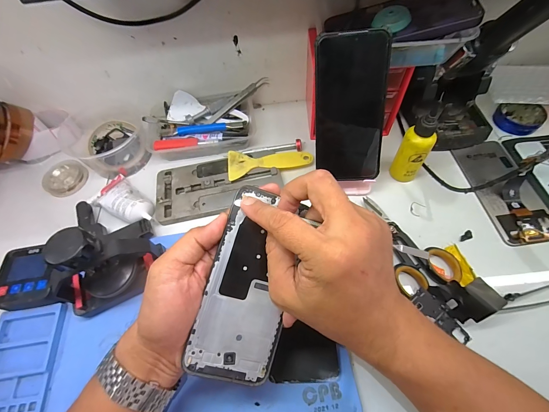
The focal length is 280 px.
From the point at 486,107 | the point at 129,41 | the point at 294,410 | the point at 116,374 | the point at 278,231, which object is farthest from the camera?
the point at 486,107

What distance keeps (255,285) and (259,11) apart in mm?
354

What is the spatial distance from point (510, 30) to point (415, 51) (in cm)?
8.8

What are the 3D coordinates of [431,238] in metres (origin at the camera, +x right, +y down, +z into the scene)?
(0.197, 0.040, 0.348)

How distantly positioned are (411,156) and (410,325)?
22.1cm

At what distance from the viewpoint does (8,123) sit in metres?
0.41

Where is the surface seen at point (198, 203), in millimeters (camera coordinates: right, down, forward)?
(-105, -3, 385)

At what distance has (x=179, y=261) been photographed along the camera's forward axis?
0.21 metres

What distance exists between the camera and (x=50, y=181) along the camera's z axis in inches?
17.04

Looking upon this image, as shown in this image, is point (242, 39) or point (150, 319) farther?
point (242, 39)

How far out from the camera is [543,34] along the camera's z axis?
0.43 meters

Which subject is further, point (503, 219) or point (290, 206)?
point (503, 219)

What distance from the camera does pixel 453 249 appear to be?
332mm

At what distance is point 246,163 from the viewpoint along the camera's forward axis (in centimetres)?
40.9

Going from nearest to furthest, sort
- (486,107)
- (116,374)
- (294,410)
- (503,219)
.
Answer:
(116,374), (294,410), (503,219), (486,107)

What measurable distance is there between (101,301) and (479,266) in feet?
1.43

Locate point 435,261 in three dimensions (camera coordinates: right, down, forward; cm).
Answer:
(19.1, 6.6, 32.9)

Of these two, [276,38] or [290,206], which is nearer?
[290,206]

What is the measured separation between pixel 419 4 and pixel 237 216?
34.9 cm

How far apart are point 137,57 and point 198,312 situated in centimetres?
38.4

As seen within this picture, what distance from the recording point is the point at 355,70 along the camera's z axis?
302 mm

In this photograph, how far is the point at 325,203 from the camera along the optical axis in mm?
194

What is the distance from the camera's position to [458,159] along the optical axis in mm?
404
